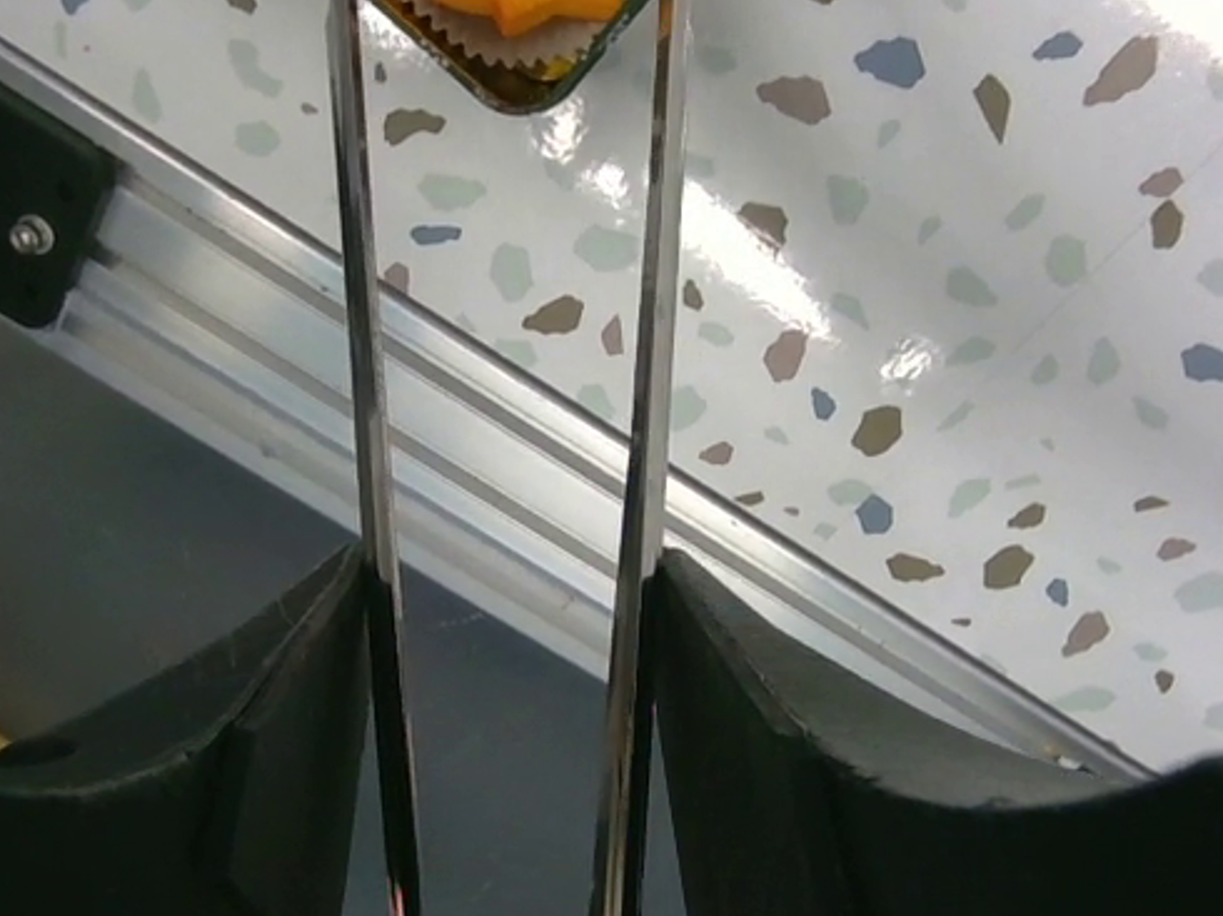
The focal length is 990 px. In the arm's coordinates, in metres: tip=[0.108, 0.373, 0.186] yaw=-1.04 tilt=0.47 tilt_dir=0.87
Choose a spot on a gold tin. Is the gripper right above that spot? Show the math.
Gold tin: pixel (497, 88)
Going straight down, the gripper lands at: (612, 277)
Error right in the picture ≈ -0.027 m
Error up in the picture ≈ 0.059 m
Picture right, in the arm's axes = (cos(yaw), sin(yaw)) = (cos(-1.04), sin(-1.04)) = (0.506, -0.862)
Picture up, in the arm's axes = (-sin(yaw), cos(yaw)) = (0.862, 0.506)
Move = error right × picture right + error up × picture up = -0.027 × (0.506, -0.862) + 0.059 × (0.862, 0.506) = (0.037, 0.053) m
New position = tip + move = (0.108, 0.373) + (0.037, 0.053) = (0.145, 0.426) m
Distance to move = √(0.037² + 0.053²) = 0.065 m
Lined up (within 0.02 m)? 0.065 ≥ 0.02, so no
